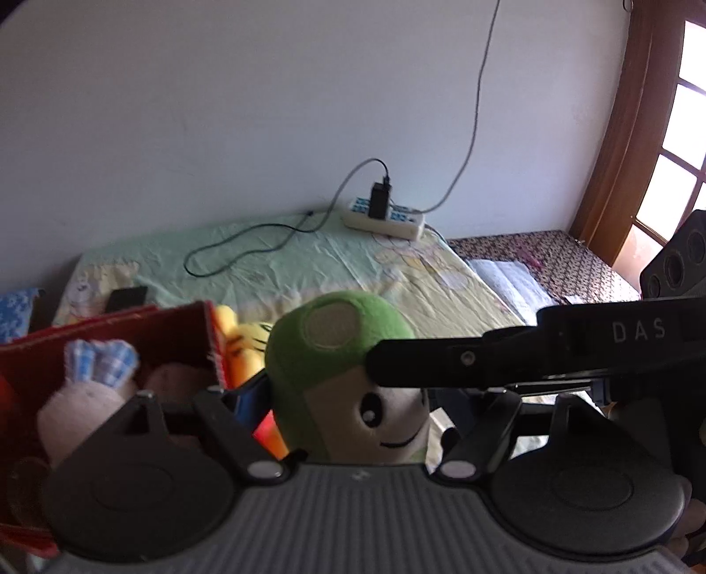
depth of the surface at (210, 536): 40 millimetres
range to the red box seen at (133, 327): 246 millimetres
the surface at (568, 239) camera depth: 1142 millimetres
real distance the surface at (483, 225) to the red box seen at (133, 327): 979 millimetres
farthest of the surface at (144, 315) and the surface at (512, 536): The surface at (144, 315)
